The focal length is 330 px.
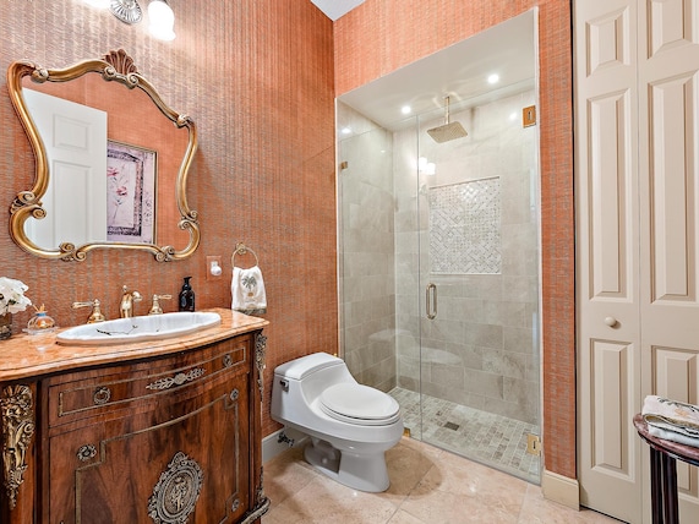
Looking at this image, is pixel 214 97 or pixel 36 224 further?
pixel 214 97

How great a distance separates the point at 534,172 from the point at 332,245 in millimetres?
1376

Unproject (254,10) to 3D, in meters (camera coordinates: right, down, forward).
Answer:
(-0.58, -1.52, 2.01)

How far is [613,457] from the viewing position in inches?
61.7

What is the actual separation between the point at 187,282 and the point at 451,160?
2.07 metres

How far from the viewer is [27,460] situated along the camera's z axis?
83 centimetres

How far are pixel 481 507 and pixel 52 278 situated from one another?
2.14 m

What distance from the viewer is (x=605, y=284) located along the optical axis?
5.21 ft

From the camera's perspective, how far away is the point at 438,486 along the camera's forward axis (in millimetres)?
1793

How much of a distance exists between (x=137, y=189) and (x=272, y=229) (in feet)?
2.48

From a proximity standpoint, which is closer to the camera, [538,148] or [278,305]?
[538,148]

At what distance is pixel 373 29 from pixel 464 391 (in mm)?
2724

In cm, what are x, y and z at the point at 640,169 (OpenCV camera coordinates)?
(128, -41, 151)

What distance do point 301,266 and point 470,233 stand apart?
1327mm

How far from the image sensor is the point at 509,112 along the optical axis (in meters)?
2.36

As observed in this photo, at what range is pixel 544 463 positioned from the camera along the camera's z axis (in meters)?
1.72

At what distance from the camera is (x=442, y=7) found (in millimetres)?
1979

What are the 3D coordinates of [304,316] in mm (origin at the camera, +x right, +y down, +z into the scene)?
(-313, 372, 2270)

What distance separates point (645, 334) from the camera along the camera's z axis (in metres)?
1.51

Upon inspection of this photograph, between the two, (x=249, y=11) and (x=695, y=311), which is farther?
(x=249, y=11)

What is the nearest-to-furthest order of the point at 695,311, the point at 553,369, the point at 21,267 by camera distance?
1. the point at 21,267
2. the point at 695,311
3. the point at 553,369

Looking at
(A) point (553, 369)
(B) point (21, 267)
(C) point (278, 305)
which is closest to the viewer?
(B) point (21, 267)

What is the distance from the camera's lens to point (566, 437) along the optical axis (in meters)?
1.66
